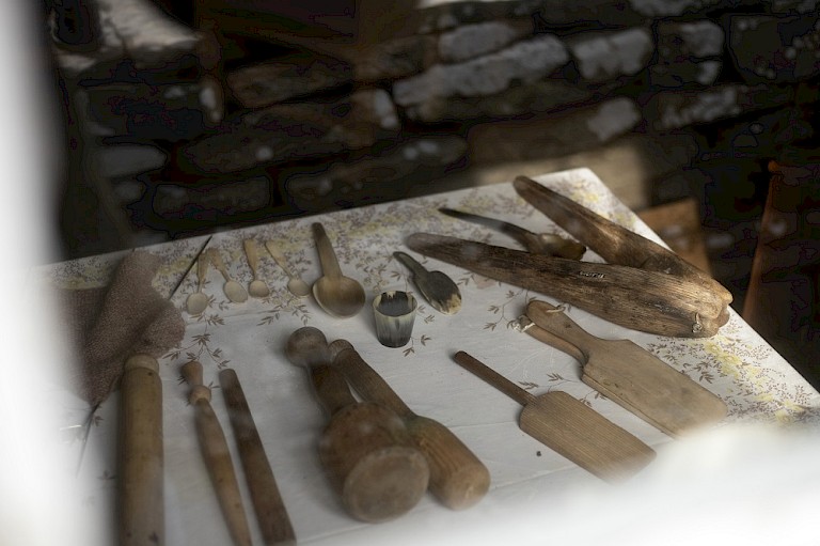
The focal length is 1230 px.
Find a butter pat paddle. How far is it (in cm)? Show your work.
Pixel: (629, 375)
Opposite edges: (526, 313), (712, 422)
Apparent span = sqrt((712 - 526)**2 + (422 - 313)**2) = 216 px
Real span ~ 27.5 cm
Depth = focal length * real span / apparent span = 1230 * 27.5 / 216 = 156.6 cm
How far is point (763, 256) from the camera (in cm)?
172.1
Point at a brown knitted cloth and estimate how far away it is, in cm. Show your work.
Pixel: (117, 325)
Opposite edges: (74, 390), (160, 260)
Apparent span = sqrt((160 - 74)**2 + (390 - 260)**2) = 156 px
Real span ~ 20.6 cm
Depth = focal length * real span / apparent span = 1230 * 20.6 / 156 = 162.4 cm
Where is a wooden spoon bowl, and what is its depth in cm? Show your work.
Pixel: (334, 282)
Opposite edges: (314, 223), (347, 316)
Apparent span = sqrt((347 - 314)**2 + (316 - 223)**2) = 99 px
Real span ~ 14.0 cm
Depth = focal length * real span / apparent span = 1230 * 14.0 / 99 = 173.9 cm
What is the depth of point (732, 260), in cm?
176.3
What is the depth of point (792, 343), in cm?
164.4
